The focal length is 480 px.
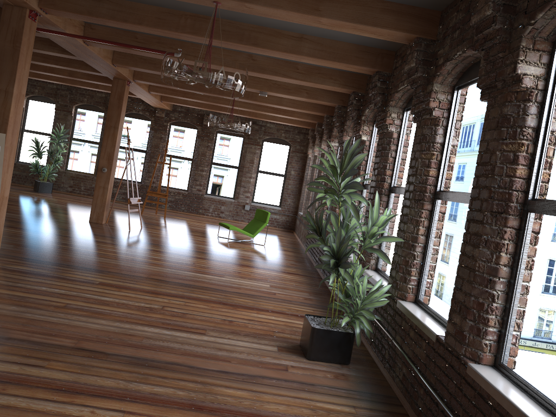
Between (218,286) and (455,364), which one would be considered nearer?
(455,364)

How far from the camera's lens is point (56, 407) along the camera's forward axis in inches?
115

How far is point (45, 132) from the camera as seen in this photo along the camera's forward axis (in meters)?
15.0

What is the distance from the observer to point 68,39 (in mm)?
7081

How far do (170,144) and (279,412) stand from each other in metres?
12.6

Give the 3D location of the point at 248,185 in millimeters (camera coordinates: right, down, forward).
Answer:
(-914, -10, 15128)

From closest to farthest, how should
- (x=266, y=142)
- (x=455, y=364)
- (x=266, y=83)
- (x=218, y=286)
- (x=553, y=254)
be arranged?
(x=553, y=254)
(x=455, y=364)
(x=218, y=286)
(x=266, y=83)
(x=266, y=142)

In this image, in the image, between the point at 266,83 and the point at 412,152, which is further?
the point at 266,83

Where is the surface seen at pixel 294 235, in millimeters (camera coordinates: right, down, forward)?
(473, 1465, 14190)

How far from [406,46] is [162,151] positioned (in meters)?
10.8

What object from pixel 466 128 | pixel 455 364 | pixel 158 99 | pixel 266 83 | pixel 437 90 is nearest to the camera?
pixel 455 364

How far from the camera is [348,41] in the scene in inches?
231

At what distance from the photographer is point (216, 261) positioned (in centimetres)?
826

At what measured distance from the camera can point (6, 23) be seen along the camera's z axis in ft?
18.8

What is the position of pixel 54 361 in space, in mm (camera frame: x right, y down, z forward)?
(-1635, 1281, 3519)

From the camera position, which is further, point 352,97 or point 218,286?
point 352,97

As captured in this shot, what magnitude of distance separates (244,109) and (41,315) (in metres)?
8.28

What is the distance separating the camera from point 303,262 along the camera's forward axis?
978 centimetres

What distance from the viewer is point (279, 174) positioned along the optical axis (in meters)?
15.3

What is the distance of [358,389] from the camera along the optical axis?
13.0 ft

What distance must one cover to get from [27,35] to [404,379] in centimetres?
564

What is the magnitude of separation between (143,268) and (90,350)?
3.09 meters

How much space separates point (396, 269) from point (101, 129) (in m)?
12.7
